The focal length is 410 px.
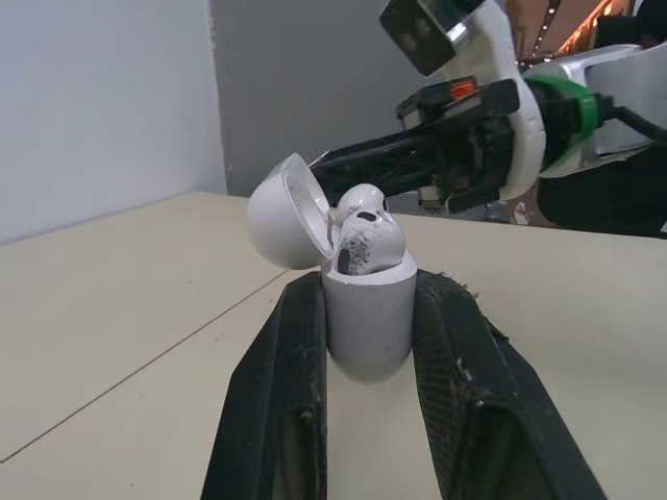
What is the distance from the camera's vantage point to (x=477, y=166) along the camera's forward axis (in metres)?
0.191

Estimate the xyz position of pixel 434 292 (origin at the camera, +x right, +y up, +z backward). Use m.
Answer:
(0.019, -0.008, -0.079)

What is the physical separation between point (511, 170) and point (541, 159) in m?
0.015

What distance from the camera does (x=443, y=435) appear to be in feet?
0.226

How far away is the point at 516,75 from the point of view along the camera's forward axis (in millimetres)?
190

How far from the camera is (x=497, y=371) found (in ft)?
0.207

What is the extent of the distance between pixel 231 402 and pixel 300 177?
0.185 feet

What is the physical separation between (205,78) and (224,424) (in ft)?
2.882

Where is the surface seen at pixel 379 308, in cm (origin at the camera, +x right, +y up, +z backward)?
(0.9, -1.1, -8.0)

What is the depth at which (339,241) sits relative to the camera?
0.290ft

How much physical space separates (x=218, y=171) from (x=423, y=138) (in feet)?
2.530

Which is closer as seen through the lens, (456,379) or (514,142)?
(456,379)

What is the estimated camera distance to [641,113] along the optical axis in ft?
0.653

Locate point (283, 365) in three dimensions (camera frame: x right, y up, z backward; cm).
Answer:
(-0.8, -1.8, -6.6)

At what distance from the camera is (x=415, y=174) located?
0.195 meters

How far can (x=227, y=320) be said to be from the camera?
1.153 feet

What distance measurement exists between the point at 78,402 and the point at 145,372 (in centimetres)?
4.3

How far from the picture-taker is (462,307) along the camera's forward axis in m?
0.074

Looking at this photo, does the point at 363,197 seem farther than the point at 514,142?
No

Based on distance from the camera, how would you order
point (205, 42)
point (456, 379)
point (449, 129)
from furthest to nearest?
point (205, 42)
point (449, 129)
point (456, 379)

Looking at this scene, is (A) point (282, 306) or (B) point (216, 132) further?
(B) point (216, 132)

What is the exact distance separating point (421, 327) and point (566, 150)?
16.7cm

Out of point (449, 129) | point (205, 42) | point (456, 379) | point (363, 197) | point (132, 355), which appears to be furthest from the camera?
point (205, 42)
